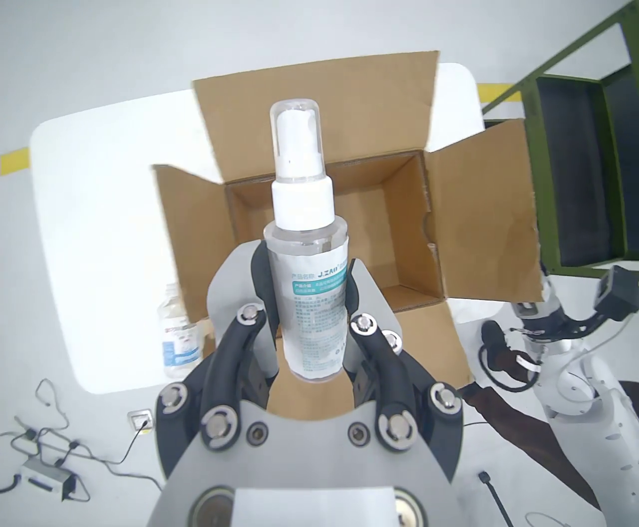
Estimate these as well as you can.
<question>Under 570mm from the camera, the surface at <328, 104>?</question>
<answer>yep</answer>
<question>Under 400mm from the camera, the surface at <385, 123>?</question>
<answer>yep</answer>
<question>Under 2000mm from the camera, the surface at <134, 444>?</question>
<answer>yep</answer>
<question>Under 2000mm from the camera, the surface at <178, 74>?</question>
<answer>yep</answer>
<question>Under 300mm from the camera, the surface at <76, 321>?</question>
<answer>nope</answer>
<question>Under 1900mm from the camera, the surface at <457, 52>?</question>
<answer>yep</answer>
